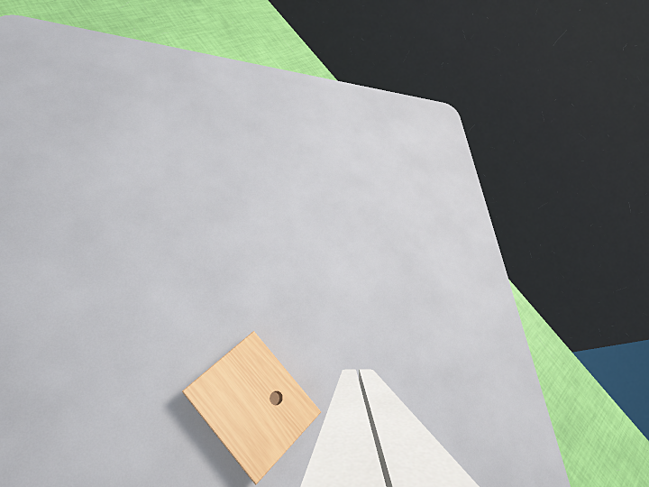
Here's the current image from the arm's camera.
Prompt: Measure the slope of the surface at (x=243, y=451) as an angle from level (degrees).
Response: 0 deg.

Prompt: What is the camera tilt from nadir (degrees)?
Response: 31 deg.

